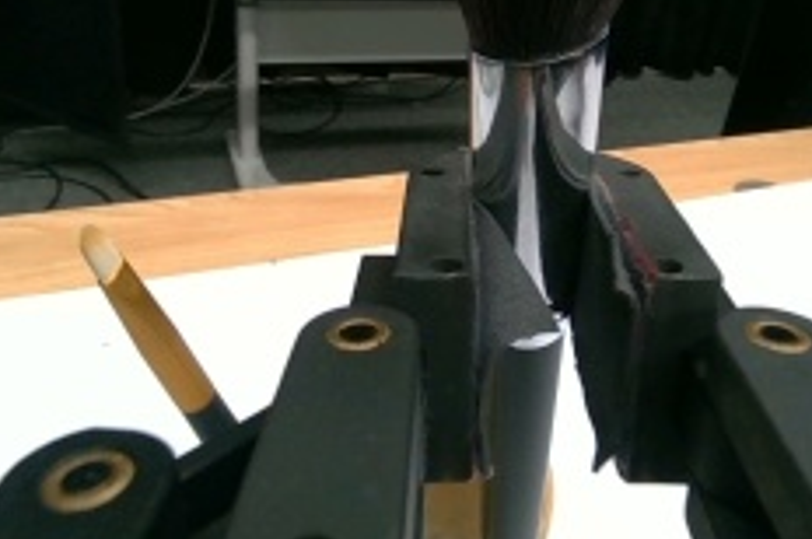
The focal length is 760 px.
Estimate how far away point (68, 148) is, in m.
1.736
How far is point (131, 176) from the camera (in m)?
1.664
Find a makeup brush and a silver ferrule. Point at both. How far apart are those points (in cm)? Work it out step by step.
Makeup brush: at (176, 369), depth ≈ 13.6 cm
Silver ferrule: at (537, 99), depth ≈ 8.8 cm
Gap in the image plane ≈ 7.3 cm
Depth gap = 13.6 - 8.8 = 4.8 cm
Total distance = sqrt(gap in the image plane^2 + depth gap^2) = sqrt(7.3^2 + 4.8^2) = 8.7 cm
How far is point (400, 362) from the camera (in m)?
0.067
